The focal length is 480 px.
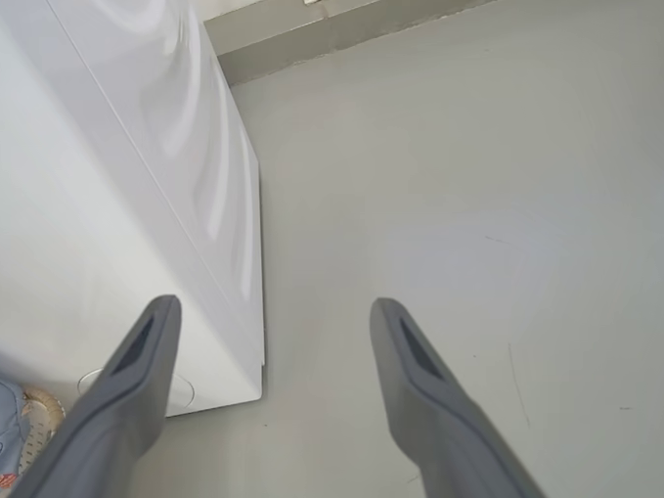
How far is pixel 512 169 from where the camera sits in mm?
610

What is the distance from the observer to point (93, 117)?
0.258m

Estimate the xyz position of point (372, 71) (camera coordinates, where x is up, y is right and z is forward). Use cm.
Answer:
(30.2, 6.7, 84.1)

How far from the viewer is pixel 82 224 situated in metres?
0.282

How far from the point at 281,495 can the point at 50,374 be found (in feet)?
0.721

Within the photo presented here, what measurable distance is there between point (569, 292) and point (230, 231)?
0.321 m

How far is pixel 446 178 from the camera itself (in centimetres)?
62.5

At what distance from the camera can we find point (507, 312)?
485 mm

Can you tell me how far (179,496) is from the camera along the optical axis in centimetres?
43.2

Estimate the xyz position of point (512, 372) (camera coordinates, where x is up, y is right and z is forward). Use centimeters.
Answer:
(-10.4, 15.1, 44.6)

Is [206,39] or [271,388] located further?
[206,39]

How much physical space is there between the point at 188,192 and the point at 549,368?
1.093 feet

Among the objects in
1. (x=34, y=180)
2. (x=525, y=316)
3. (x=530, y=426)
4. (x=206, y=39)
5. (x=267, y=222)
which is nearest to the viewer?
(x=34, y=180)

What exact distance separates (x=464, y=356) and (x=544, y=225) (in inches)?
6.91

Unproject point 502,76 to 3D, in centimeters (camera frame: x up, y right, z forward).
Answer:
(25.0, 24.3, 74.0)

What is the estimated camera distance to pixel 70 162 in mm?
251

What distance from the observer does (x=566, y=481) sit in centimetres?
38.3

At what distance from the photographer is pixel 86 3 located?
0.273 m

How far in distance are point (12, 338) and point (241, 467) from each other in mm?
225

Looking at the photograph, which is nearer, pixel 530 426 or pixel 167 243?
pixel 167 243

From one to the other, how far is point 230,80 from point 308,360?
24.67 inches

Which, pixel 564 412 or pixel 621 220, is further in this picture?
pixel 621 220

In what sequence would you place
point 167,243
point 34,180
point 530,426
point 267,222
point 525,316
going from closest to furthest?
point 34,180 → point 167,243 → point 530,426 → point 525,316 → point 267,222
